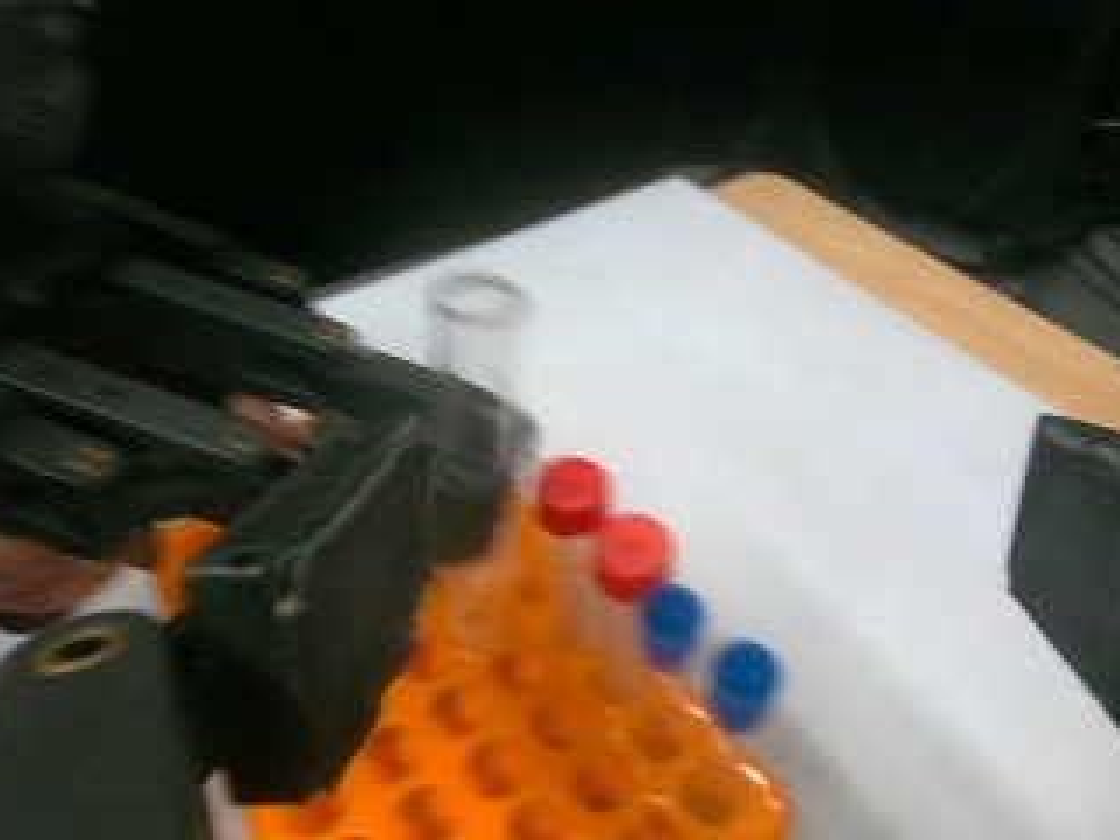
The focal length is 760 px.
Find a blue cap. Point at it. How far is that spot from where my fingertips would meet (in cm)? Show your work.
Where the fingertips would meet: pixel (706, 477), depth ≈ 11.2 cm
Blue cap: pixel (747, 673), depth ≈ 17.0 cm
Forward = object depth - fingertip depth = 17.0 - 11.2 = 5.8 cm
Right of the fingertips ≈ 1.4 cm
Down from the fingertips ≈ 4.8 cm
Straight-line distance = √(forward² + right² + down²) = √(5.8² + 1.4² + 4.8²) = 7.7 cm
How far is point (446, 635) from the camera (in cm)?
25.1
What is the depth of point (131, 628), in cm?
6.3
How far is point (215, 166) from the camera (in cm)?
87.3
